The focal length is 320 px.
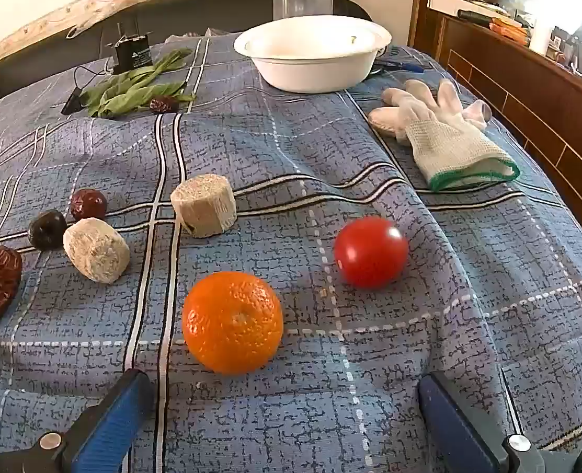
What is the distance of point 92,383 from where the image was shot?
0.10m

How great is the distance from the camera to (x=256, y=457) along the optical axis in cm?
8.6

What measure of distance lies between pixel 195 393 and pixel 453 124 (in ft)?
0.75

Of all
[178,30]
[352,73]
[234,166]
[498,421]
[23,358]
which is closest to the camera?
[498,421]

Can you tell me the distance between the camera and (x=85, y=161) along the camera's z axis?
214 millimetres

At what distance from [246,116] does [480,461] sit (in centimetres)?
24.2

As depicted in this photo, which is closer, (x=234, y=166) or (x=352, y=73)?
(x=234, y=166)

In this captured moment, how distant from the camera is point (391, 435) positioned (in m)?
0.09

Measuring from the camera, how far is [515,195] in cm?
17.2

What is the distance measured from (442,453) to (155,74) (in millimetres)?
448

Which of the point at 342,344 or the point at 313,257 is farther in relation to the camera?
the point at 313,257

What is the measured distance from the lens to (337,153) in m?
0.20

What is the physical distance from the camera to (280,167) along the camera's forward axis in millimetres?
172

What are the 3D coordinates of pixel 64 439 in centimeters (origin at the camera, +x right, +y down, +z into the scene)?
(-5.9, 5.0, 5.5)

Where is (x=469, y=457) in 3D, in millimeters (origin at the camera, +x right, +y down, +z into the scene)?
(48, 56, 60)

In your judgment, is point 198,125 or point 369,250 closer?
point 369,250

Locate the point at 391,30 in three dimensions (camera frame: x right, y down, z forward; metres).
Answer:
(0.445, -0.942, 1.177)

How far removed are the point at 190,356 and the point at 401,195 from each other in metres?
0.12

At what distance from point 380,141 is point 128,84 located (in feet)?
0.98

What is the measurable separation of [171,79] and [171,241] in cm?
28.7

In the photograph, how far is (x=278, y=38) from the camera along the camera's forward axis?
0.31 metres

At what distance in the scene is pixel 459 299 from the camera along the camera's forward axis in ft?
0.38

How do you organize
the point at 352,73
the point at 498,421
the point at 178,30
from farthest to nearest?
the point at 178,30 > the point at 352,73 > the point at 498,421
